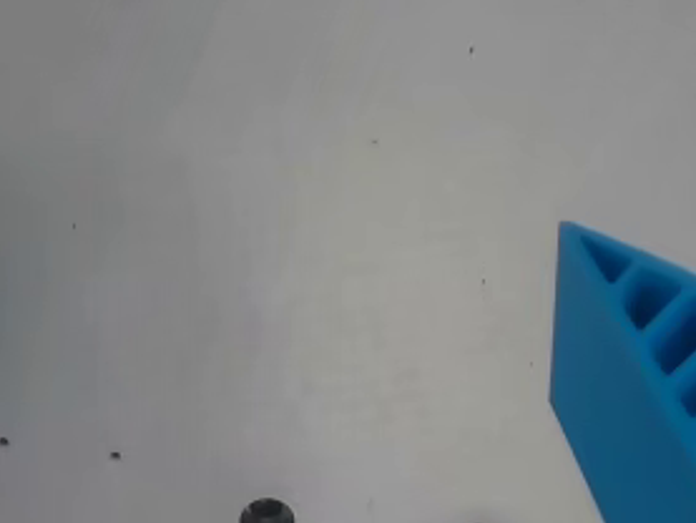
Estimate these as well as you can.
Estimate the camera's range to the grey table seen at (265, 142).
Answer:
447 millimeters.
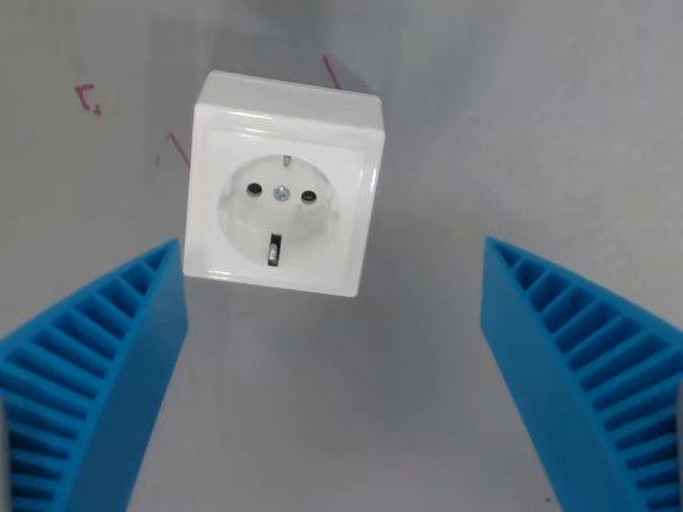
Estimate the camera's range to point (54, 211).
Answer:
296 millimeters.
